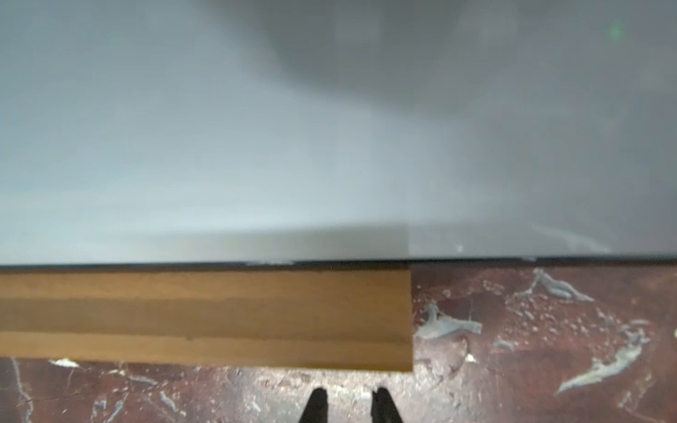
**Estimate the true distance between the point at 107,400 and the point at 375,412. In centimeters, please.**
About 14.6 centimeters

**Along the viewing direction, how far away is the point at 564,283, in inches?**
About 4.4 inches

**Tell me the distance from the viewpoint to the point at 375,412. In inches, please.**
About 3.2 inches

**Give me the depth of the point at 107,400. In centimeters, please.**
About 15.1 centimeters

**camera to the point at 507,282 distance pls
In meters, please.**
About 0.116 meters

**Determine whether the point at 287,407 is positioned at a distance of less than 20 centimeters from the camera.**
Yes

